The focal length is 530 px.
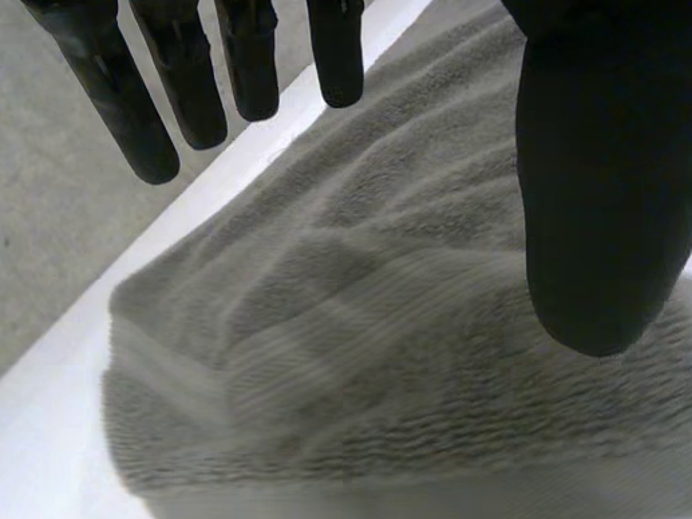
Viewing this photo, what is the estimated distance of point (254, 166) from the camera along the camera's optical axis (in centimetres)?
57.5

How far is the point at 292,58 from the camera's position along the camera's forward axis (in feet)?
2.506

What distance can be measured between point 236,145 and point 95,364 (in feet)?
1.165

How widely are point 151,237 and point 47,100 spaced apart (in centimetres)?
19.1

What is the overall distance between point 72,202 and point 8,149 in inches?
3.36

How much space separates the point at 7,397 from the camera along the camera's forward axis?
0.524 meters

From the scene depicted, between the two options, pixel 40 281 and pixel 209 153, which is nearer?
pixel 40 281

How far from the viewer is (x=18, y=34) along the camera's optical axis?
570 mm

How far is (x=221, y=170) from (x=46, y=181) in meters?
0.198

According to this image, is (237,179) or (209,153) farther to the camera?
(209,153)

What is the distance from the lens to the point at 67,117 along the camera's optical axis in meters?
0.606

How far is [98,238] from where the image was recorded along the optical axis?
25.07 inches

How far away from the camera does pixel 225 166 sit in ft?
2.128

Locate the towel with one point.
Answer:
(422, 379)

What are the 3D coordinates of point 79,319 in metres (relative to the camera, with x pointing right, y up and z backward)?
(-0.287, -0.064, -0.563)

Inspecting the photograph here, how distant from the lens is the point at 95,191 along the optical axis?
630 millimetres

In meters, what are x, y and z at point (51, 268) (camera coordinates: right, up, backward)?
(-0.345, -0.010, -0.610)
